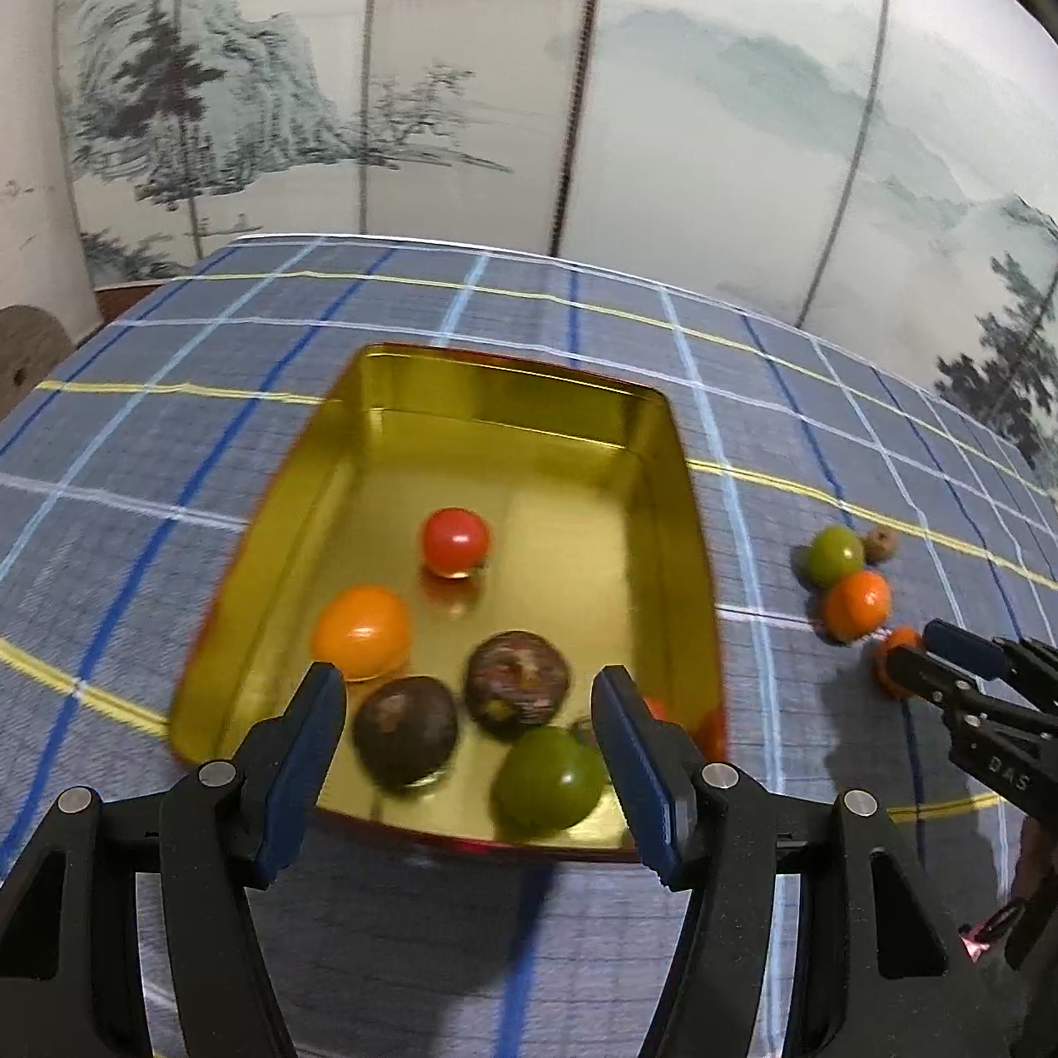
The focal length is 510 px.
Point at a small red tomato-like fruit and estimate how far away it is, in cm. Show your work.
Pixel: (456, 541)
Opposite edges: (455, 508), (455, 578)
Size in the image = 578 - 508 = 70 px
Real size: about 3.0 cm
Depth = focal length * real size / size in the image = 510 * 3.0 / 70 = 21.9 cm
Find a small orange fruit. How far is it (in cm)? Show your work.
Pixel: (364, 635)
Opposite edges: (312, 633), (410, 633)
Size in the image = 410 - 312 = 98 px
Real size: about 3.7 cm
Depth = focal length * real size / size in the image = 510 * 3.7 / 98 = 19.3 cm
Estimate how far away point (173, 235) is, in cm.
107.3
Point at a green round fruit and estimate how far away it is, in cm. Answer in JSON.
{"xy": [548, 785], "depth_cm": 14.6}
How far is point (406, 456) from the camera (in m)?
0.283
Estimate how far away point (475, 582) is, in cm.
23.4
